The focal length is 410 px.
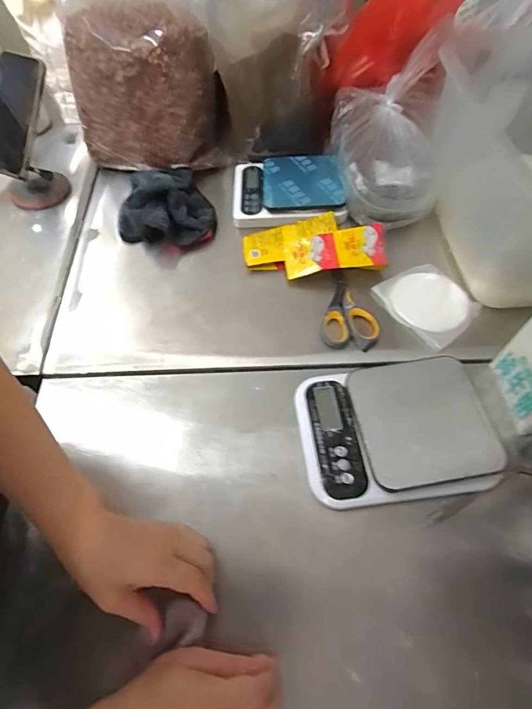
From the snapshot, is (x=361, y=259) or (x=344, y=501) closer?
(x=344, y=501)

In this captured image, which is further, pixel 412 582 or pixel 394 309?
pixel 394 309

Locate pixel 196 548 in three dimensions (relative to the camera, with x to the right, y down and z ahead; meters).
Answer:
(-0.063, 0.174, 0.370)

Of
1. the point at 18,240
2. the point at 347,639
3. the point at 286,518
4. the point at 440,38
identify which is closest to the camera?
the point at 347,639

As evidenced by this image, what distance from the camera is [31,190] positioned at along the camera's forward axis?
2.205 feet

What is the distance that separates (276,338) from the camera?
1.726ft

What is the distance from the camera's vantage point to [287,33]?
56.6 cm

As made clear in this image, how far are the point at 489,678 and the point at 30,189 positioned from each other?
2.783 ft

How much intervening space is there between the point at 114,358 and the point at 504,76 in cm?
65.3

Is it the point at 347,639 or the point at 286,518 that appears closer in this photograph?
the point at 347,639

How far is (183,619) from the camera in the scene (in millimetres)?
366

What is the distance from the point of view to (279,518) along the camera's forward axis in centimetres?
42.9

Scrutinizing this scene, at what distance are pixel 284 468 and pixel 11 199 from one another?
61.3 centimetres

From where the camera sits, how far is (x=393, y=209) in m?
0.576

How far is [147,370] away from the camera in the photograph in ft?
1.677

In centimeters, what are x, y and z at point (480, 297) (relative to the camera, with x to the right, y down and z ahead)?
(27.7, -7.3, 53.2)

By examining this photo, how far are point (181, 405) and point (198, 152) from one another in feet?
1.415

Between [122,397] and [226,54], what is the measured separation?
0.543 metres

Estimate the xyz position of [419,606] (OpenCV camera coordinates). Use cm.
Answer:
(14.1, 23.2, 37.9)

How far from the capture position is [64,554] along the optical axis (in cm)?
33.1

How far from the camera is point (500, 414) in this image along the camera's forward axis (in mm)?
475

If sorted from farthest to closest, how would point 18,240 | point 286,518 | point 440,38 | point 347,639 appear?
point 18,240 → point 440,38 → point 286,518 → point 347,639

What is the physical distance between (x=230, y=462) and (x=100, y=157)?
1.808 feet
